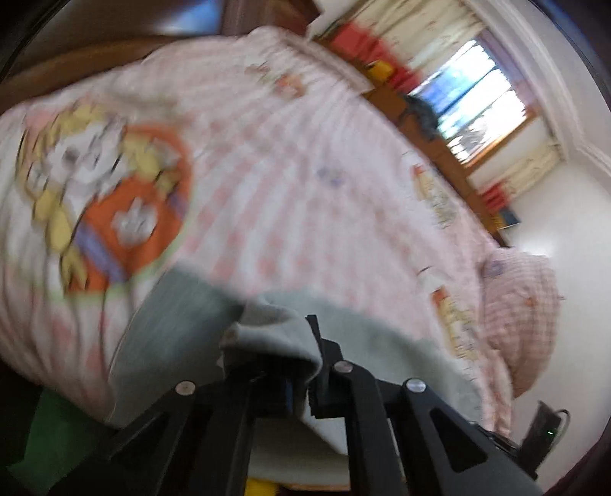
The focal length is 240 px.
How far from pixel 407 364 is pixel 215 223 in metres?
0.281

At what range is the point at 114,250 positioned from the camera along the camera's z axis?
0.140m

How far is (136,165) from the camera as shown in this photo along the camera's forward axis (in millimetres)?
181

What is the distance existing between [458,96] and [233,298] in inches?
126.77

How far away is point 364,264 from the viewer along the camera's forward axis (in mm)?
336

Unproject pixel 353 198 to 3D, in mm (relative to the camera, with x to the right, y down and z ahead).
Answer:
(111, -121, 429)

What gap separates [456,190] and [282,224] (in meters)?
2.619

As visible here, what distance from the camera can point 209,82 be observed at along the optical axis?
12.85 inches

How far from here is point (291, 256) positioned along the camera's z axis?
0.835ft

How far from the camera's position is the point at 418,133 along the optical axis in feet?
5.943

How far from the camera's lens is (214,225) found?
0.210 m

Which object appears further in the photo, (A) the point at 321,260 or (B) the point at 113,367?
(A) the point at 321,260

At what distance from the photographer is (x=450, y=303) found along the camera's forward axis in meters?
0.502

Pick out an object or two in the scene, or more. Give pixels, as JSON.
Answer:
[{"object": "grey pants", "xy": [267, 328]}, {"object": "bright window", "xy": [485, 99]}]

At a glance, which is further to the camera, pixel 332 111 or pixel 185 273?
pixel 332 111

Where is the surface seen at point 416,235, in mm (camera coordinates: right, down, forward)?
(310, -66, 547)

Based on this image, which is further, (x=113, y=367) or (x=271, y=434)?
(x=271, y=434)

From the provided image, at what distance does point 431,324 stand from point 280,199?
1.164 ft
